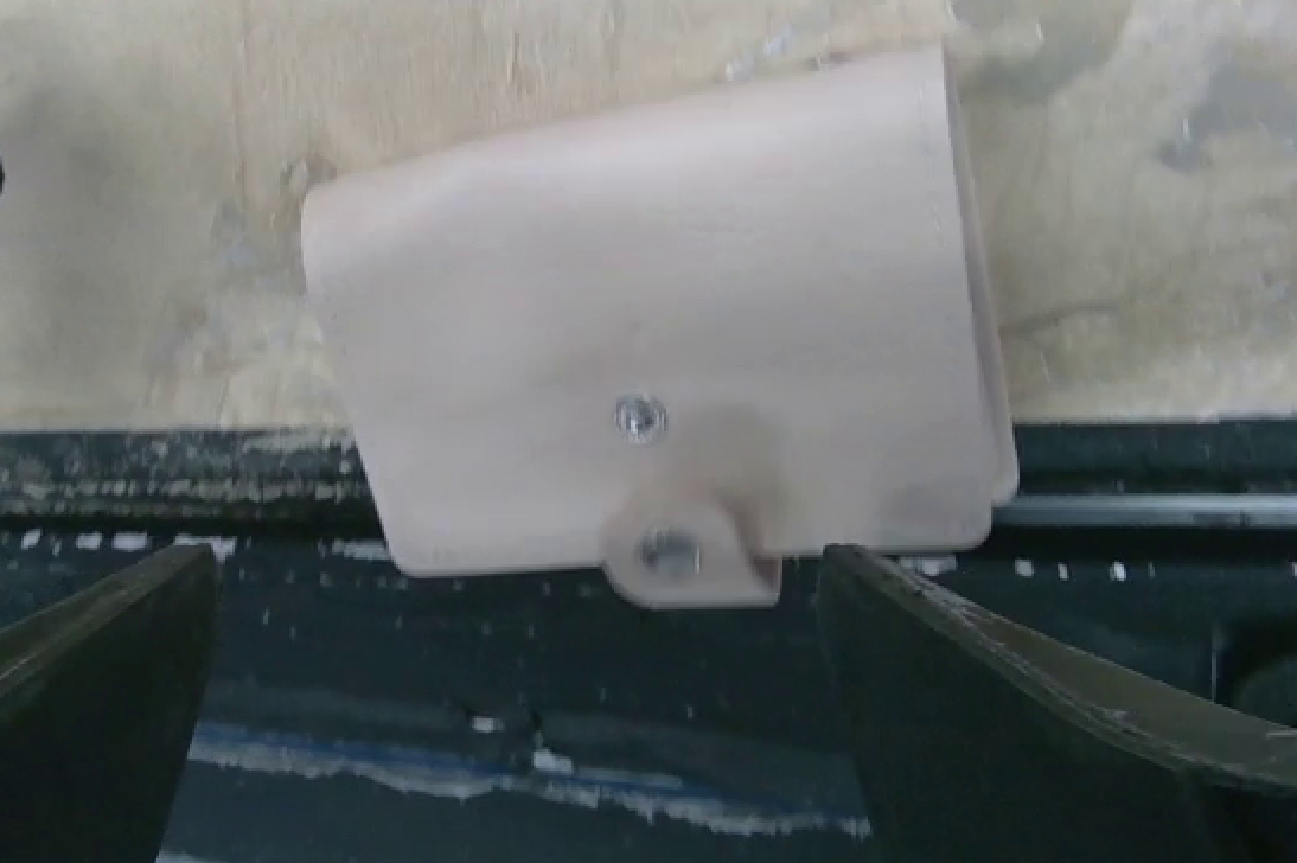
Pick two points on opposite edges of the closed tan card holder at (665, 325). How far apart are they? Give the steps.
Actual size ~ 10.8 cm
Edge pixels: (354, 430), (989, 291)
Apparent size = sqrt((989 - 354)**2 + (430 - 291)**2) = 650 px
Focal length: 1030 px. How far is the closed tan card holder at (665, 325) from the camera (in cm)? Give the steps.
Distance from the camera = focal length * actual size / apparent size = 1030 * 10.8 / 650 = 17.1 cm
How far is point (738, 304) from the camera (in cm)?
15.7
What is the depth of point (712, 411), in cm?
16.6
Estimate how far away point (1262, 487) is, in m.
0.16
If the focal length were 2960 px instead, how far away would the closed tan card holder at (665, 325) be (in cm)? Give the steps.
Distance from the camera = focal length * actual size / apparent size = 2960 * 10.8 / 650 = 49.2 cm
